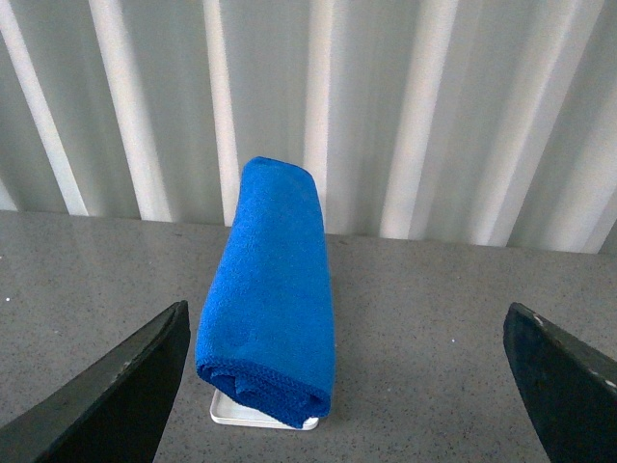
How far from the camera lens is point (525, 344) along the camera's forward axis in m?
0.09

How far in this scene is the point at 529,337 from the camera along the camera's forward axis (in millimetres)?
89

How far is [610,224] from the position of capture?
0.64 metres

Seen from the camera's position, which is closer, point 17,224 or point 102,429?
point 102,429

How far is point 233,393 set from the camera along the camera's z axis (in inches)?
10.67

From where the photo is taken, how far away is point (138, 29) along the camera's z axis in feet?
1.72

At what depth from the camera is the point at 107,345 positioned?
0.44 meters

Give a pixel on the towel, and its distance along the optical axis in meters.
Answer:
(272, 290), 0.314 meters

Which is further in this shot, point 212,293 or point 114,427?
point 212,293

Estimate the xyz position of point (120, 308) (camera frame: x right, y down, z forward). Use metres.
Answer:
(-0.243, 0.092, 0.497)

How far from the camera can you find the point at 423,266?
0.61 metres

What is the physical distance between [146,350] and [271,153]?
1.926ft

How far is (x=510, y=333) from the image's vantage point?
9.7cm

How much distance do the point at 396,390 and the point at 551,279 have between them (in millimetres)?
355

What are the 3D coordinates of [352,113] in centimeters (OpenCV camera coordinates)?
(6.6, -18.5, 57.3)

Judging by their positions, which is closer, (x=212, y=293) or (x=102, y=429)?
(x=102, y=429)

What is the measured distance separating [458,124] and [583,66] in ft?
0.57

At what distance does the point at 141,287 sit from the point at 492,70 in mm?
583
